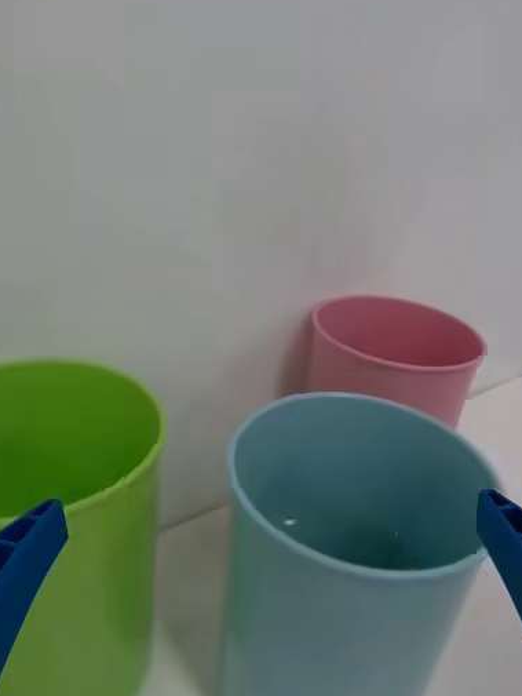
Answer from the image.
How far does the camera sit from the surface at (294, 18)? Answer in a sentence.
The camera is 402 mm from the surface at (294, 18).

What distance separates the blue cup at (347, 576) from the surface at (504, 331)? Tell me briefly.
Best guess: 658 mm.

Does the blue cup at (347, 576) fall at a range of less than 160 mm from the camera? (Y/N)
N

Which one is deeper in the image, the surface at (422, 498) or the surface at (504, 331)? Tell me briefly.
Farther: the surface at (504, 331)

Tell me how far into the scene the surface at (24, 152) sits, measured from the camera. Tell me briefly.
About 339 mm.

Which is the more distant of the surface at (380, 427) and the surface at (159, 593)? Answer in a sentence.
The surface at (159, 593) is more distant.

